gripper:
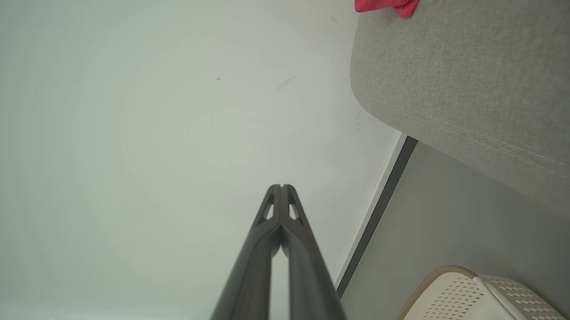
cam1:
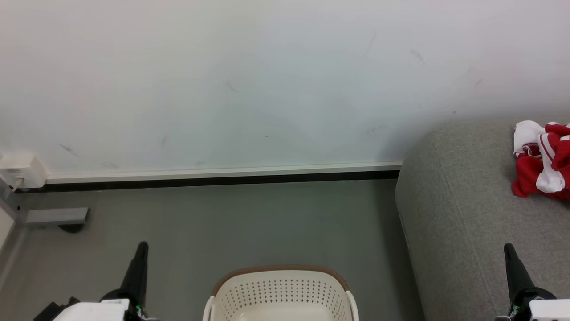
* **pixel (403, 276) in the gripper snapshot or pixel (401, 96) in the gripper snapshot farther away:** Pixel (403, 276) in the gripper snapshot
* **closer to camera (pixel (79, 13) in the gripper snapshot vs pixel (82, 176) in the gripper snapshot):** Pixel (79, 13) in the gripper snapshot
